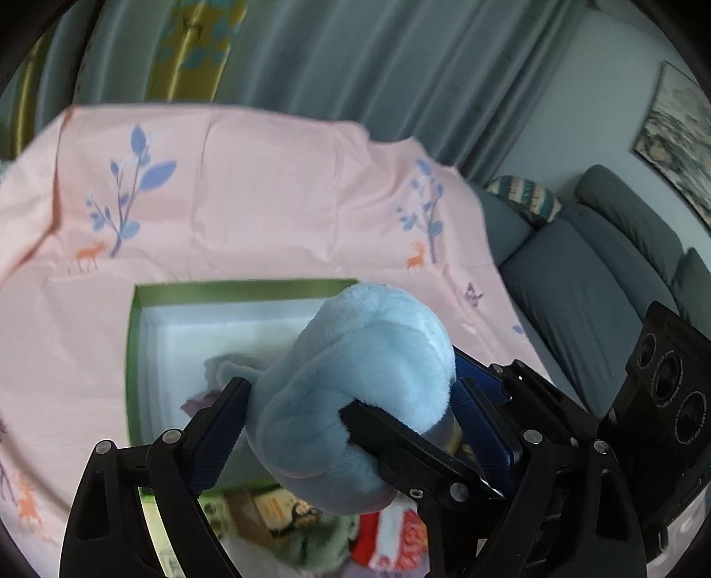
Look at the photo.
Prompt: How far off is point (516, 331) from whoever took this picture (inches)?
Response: 23.7 inches.

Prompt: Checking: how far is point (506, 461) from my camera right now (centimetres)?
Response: 6.2 centimetres.

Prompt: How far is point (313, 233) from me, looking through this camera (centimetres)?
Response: 46.8 centimetres.

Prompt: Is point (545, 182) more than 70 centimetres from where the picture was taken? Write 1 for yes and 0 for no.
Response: 1

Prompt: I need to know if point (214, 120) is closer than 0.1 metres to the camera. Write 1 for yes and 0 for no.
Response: 0

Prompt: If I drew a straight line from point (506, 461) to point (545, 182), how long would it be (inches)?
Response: 57.8 inches.

